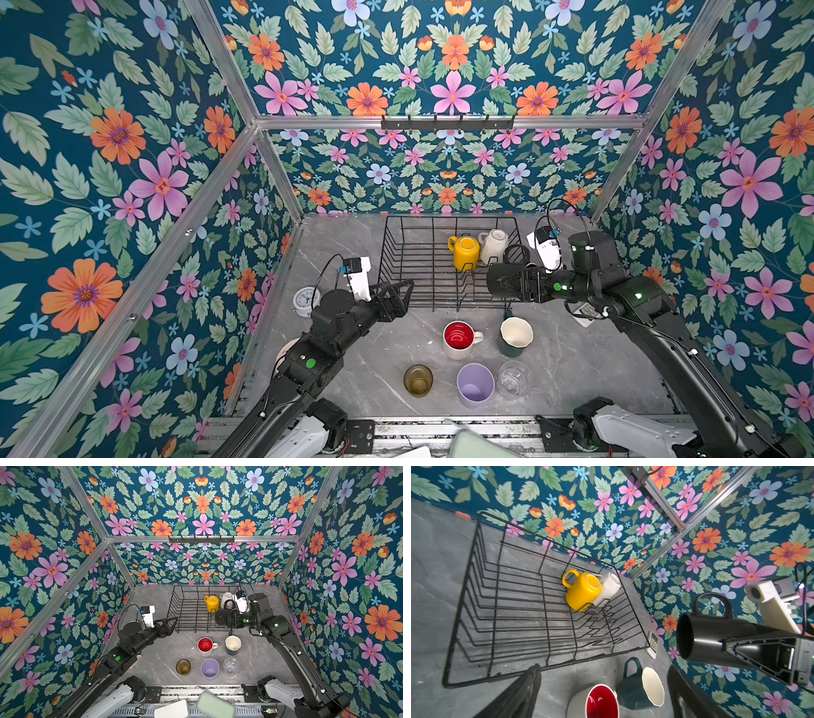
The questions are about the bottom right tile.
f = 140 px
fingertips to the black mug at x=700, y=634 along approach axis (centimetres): 11.3
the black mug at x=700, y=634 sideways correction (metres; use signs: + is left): -0.159
